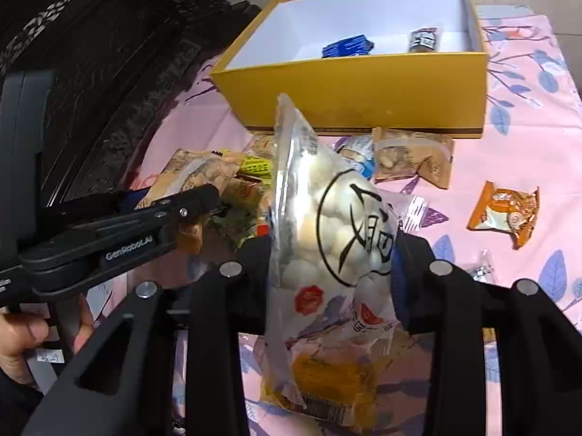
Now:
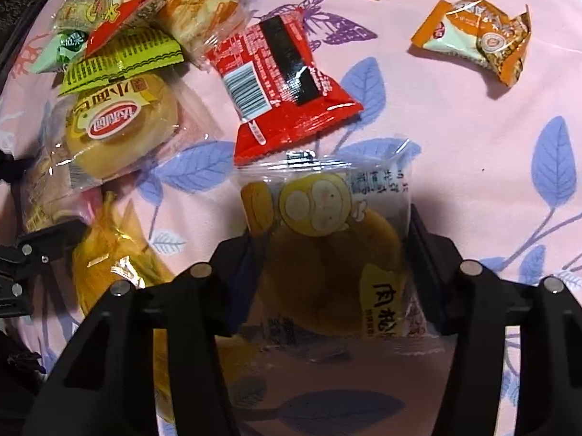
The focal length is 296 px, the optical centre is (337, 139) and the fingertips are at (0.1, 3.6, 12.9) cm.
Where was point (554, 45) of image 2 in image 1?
[560, 195]
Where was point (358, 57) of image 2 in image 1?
[438, 235]
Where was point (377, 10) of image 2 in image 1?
[446, 198]
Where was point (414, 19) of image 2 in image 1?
[469, 202]
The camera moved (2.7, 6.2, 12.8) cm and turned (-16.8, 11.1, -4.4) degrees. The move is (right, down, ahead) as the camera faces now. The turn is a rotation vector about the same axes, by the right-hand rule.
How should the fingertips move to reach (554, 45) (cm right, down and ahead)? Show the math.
In image 1: (560, 195)
Lens distortion: too large to triangulate
Depth by eye: about 15.4 cm
Right of the camera: about 14.9 cm
Down from the camera: about -6.5 cm
From the fingertips = (right, down, depth) - fingertips = (14.9, -6.5, 15.4) - (0.1, 3.6, 12.9) = (14.8, -10.1, 2.5) cm
Between the fingers? no
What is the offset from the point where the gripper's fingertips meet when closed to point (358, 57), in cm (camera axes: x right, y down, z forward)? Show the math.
In image 1: (438, 235)
Lens distortion: too large to triangulate
Depth by eye: about 16.1 cm
Right of the camera: about 1.2 cm
Down from the camera: about -4.6 cm
From the fingertips = (right, down, depth) - fingertips = (1.2, -4.6, 16.1) - (0.1, 3.6, 12.9) = (1.1, -8.2, 3.2) cm
Between the fingers? no
